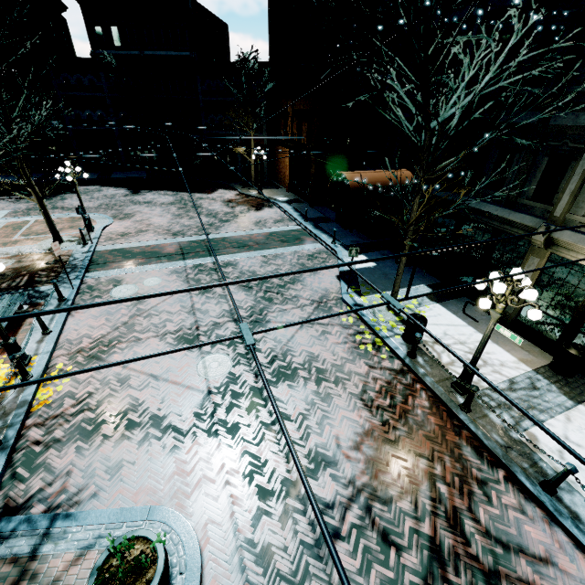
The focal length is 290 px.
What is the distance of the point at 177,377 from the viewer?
8.21m

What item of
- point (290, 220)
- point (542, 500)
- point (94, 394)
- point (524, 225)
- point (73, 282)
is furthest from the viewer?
point (290, 220)

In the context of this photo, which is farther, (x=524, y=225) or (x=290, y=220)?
(x=290, y=220)

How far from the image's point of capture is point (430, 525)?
17.9 feet

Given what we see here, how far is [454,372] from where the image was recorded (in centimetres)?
852

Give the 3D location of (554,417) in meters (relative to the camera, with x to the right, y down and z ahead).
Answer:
(6.57, 3.13, 7.34)

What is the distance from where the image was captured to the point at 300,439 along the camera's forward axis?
268 inches

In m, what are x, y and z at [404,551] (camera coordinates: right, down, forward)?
(1.96, 4.53, 5.12)

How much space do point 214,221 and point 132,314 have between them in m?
10.4

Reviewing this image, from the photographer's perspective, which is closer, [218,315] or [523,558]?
[523,558]

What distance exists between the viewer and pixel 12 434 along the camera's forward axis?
6.52 m

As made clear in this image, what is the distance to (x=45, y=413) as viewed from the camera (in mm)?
7156

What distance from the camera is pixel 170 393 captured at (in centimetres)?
777

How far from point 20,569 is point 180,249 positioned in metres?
12.9

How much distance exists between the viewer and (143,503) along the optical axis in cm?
561

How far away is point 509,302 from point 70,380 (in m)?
11.1

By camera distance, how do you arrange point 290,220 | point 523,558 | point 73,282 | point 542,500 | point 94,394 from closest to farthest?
point 523,558
point 542,500
point 94,394
point 73,282
point 290,220

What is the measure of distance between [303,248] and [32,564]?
14.1 metres

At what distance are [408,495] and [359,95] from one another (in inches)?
666

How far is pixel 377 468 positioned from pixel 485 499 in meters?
2.10

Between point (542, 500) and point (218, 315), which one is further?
point (218, 315)

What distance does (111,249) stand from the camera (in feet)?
49.8

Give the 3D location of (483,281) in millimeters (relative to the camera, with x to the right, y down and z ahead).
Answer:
(1891, -104, 2902)
